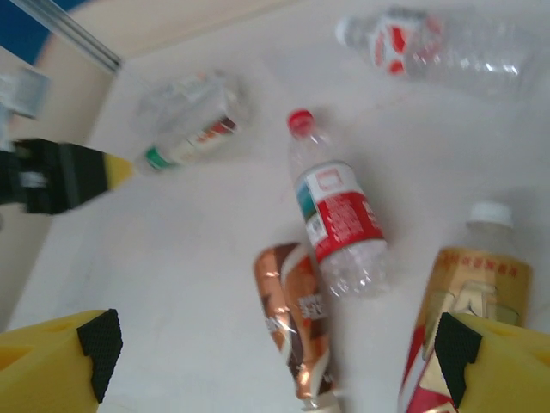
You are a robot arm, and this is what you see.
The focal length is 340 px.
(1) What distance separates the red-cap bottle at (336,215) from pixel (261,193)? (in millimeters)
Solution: Approximately 155 millimeters.
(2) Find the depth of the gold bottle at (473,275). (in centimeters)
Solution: Its depth is about 23.4 centimeters.
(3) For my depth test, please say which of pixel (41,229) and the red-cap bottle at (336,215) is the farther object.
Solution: Pixel (41,229) is further.
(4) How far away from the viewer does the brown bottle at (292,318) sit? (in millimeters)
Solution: About 300 millimeters from the camera.
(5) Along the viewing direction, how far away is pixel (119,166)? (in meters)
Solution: It's roughly 0.326 meters from the lens.
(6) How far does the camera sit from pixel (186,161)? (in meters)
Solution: 0.519 meters, roughly.
